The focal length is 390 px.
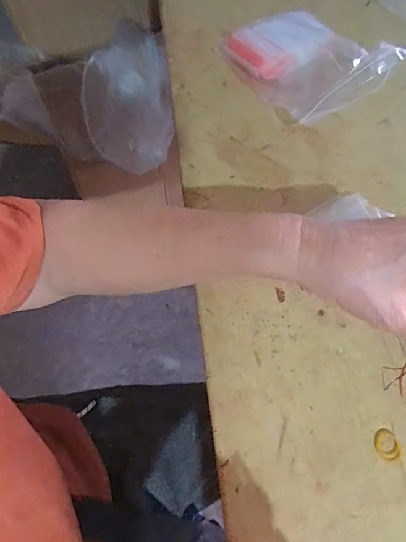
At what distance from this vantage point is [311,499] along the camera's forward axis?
0.925ft

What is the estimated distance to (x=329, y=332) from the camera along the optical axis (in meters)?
0.34

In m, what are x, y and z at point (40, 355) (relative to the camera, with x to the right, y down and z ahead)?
(-0.444, 0.229, 1.080)

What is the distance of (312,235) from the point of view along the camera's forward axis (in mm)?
243

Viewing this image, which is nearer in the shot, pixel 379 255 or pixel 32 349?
pixel 379 255

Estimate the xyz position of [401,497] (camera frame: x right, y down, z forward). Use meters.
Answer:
(0.139, 0.158, 0.283)

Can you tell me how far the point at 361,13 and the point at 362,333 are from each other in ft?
1.50

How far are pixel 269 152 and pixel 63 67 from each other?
0.53m

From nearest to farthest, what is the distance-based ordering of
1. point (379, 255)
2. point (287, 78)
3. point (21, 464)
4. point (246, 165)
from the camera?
point (379, 255) < point (21, 464) < point (246, 165) < point (287, 78)

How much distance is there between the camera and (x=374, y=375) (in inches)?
12.61

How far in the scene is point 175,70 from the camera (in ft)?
1.54

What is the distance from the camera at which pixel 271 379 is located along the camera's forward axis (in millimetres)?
319

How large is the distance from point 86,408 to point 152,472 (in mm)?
105

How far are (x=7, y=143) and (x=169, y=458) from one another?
2.227ft

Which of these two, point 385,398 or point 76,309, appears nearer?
point 385,398

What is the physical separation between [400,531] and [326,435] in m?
0.07

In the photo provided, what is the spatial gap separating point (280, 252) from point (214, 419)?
0.14m

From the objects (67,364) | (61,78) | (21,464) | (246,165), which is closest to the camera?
(21,464)

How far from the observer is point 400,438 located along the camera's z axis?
299mm

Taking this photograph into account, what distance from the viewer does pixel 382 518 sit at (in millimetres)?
278

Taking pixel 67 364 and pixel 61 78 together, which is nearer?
pixel 61 78

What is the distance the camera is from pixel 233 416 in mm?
307

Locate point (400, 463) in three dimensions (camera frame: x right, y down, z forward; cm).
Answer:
(14.3, 13.9, 29.1)
